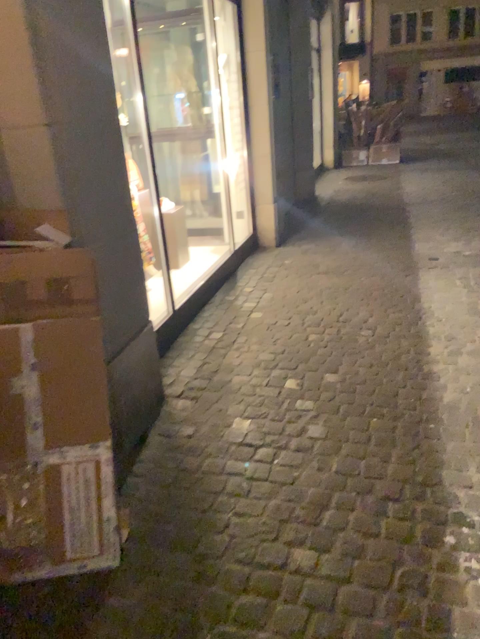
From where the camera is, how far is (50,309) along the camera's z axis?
1.72m

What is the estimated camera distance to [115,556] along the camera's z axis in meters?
1.73

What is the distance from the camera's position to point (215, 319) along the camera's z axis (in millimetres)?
3643

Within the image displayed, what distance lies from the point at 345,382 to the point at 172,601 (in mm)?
1486

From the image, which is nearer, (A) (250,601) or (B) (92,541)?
(A) (250,601)

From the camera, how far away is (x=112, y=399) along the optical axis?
2248 millimetres

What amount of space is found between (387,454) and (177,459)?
86 centimetres

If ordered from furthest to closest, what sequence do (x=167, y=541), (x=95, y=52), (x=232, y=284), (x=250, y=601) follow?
1. (x=232, y=284)
2. (x=95, y=52)
3. (x=167, y=541)
4. (x=250, y=601)

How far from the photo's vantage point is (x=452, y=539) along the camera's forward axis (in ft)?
5.67

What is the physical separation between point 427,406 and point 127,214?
1629mm

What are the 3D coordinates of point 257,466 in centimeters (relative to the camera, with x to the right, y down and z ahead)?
(7, 62, 213)

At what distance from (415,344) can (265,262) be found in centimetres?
205

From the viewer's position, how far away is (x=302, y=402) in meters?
2.59

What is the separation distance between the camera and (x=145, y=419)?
7.78 ft

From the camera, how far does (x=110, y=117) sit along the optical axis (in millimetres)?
2035

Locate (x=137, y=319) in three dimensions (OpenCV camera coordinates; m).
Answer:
(-0.45, 0.03, 2.35)

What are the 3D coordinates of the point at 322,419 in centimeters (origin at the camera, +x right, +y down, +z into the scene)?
(38, 49, 243)

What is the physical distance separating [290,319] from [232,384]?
91 centimetres

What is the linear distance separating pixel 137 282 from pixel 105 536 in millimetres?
1062

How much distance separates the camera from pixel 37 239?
1802mm

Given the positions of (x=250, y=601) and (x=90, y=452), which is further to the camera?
(x=90, y=452)

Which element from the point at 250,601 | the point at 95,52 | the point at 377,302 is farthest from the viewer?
the point at 377,302

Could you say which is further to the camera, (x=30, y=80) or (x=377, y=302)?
(x=377, y=302)
